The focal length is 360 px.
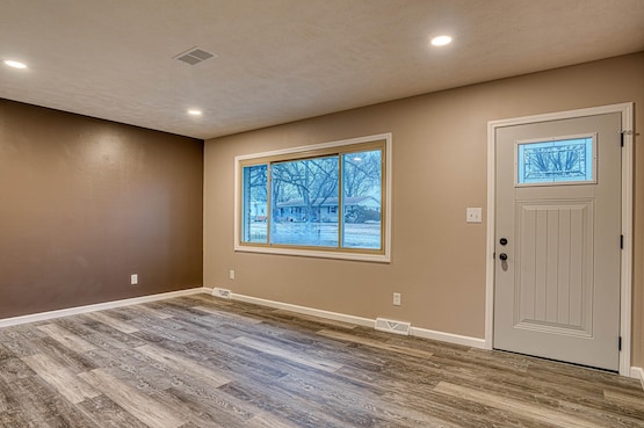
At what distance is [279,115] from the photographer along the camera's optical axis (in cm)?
453

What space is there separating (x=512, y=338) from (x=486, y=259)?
73 cm

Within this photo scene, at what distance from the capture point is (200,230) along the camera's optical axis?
5.91 metres

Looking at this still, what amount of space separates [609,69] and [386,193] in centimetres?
209

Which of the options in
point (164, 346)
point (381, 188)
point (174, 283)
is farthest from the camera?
point (174, 283)

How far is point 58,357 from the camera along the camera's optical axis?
302 cm

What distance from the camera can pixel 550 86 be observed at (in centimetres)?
313

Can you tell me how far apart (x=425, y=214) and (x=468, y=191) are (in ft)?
1.53

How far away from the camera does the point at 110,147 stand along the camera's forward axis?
15.9ft

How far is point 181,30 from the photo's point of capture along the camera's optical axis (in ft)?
8.34

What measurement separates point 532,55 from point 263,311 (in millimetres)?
3915

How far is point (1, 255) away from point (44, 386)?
2221 millimetres

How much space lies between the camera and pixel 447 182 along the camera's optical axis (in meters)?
3.61

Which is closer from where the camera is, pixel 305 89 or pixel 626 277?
pixel 626 277

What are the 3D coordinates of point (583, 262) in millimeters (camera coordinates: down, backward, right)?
(396, -2962, 2105)

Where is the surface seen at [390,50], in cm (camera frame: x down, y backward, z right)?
(-125, -283, 52)

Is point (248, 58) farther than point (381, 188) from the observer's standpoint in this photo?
No

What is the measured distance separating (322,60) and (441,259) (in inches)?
85.0

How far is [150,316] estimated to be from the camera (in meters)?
4.41

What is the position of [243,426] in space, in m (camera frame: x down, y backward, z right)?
(1.24, -2.08, -0.46)

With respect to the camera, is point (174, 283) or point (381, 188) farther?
point (174, 283)

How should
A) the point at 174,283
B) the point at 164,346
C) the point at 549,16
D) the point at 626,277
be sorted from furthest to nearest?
the point at 174,283 → the point at 164,346 → the point at 626,277 → the point at 549,16

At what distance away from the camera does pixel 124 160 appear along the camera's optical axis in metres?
4.98
